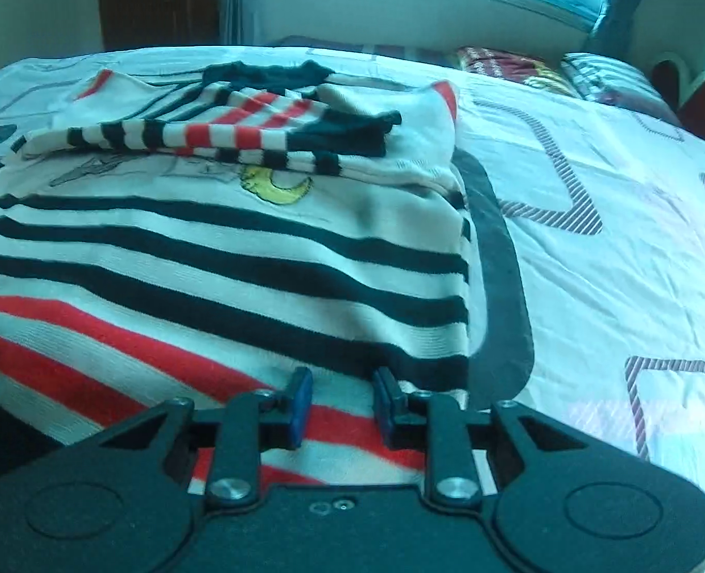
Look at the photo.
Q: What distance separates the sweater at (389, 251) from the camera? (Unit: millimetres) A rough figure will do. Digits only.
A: 226
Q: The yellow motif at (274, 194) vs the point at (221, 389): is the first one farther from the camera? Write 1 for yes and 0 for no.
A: 1
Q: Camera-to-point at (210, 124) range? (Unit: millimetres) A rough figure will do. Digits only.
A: 273
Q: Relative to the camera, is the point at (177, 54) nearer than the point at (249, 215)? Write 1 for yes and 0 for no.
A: 0
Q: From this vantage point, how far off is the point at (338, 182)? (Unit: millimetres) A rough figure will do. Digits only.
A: 264
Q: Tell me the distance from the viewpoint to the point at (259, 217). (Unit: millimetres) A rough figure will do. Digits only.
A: 230
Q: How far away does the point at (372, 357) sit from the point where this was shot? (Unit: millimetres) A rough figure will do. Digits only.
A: 176
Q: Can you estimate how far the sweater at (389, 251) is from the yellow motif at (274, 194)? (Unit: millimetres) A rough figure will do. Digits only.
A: 90
